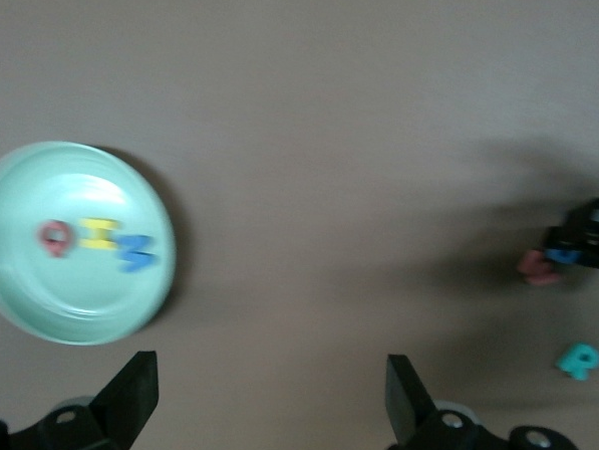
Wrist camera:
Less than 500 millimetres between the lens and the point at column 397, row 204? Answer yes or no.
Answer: yes
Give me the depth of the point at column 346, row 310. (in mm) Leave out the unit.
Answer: 398
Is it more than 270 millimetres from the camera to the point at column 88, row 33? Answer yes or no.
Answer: yes
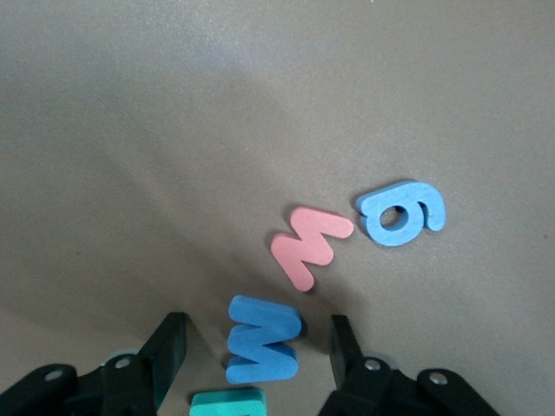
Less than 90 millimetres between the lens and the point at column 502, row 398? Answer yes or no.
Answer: no
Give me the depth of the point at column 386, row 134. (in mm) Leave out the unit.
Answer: 137
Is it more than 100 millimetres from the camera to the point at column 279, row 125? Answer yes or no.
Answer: yes
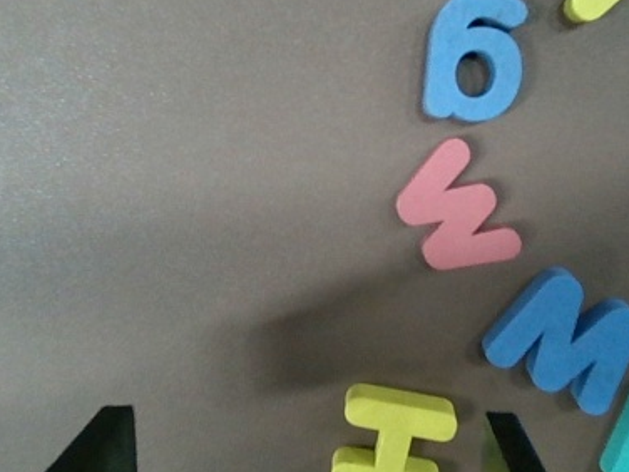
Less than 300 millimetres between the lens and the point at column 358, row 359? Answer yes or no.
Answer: yes
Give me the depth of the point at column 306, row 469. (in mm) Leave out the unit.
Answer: 195
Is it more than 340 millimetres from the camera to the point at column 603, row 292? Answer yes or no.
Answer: no
